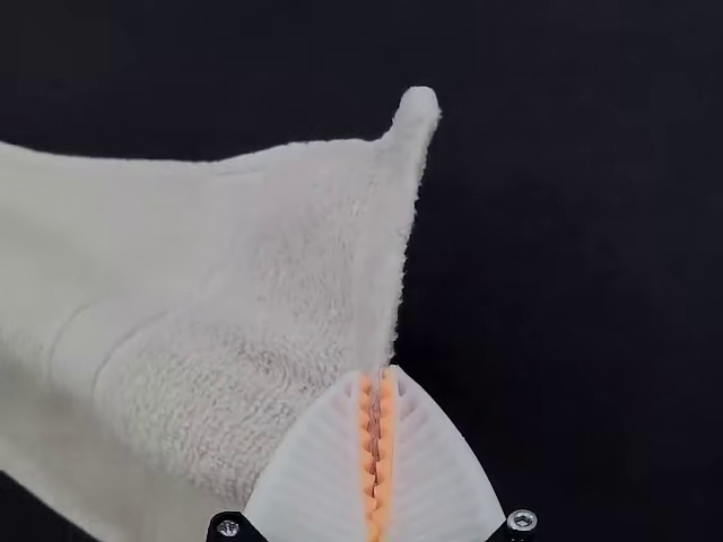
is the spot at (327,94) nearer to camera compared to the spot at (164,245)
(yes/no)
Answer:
No.
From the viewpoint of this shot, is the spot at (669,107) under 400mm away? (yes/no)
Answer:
Yes.
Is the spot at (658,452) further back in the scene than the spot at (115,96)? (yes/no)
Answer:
No.
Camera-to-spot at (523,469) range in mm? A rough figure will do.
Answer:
179
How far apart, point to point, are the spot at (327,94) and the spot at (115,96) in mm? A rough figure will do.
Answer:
132
